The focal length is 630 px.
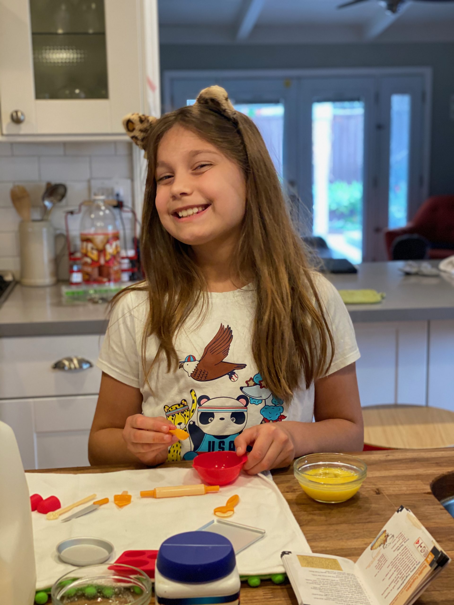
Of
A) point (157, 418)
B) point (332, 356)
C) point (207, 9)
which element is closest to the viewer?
point (157, 418)

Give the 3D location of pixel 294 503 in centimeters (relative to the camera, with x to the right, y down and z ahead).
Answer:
(9, 26, 82)

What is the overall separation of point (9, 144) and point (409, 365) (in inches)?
68.4

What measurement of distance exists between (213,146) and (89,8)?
1358 millimetres

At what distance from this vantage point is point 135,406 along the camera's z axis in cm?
119

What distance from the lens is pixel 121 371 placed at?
1156 mm

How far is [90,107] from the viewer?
222 centimetres

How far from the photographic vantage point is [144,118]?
1219 millimetres

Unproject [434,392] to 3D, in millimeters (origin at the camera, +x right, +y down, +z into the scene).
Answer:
(741, 322, 2240)

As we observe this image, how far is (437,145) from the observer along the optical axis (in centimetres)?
750

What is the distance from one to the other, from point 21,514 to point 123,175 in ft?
6.82

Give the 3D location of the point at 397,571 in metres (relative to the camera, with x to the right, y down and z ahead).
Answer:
(0.17, 0.26, 0.61)

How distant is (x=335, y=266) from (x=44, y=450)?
1.48 meters

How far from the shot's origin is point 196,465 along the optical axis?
2.93ft

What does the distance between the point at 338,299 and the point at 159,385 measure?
0.38m

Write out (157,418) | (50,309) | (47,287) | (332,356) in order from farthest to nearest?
(47,287), (50,309), (332,356), (157,418)

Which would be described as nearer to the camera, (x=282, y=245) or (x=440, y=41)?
(x=282, y=245)

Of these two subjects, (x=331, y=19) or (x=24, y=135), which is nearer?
(x=24, y=135)

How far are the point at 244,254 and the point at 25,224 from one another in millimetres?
1470

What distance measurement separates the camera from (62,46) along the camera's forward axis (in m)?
2.20

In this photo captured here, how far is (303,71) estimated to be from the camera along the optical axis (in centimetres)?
728

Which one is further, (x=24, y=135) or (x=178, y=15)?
(x=178, y=15)

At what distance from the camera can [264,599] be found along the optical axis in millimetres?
632
